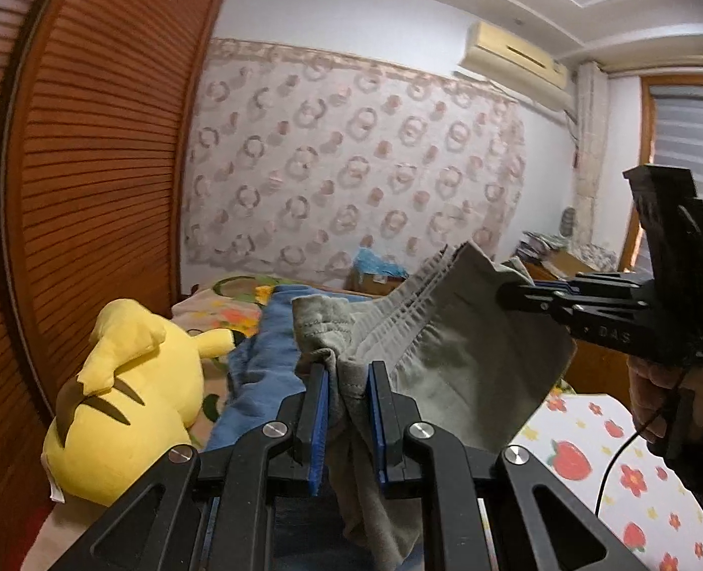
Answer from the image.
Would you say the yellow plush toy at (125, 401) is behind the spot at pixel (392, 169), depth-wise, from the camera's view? no
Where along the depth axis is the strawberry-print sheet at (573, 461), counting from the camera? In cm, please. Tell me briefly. From the viewpoint of this photo, the strawberry-print sheet at (573, 461) is 26.9 cm away.
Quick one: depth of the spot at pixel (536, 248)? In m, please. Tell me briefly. The range from the camera to the spot at pixel (536, 248) is 1.840 m.
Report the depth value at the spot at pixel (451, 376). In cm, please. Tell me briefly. The spot at pixel (451, 376) lies at roughly 15.6 cm from the camera.
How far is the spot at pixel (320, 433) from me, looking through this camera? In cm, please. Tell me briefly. Looking through the camera, the spot at pixel (320, 433) is about 7.8 cm away.
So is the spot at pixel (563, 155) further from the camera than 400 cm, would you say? no
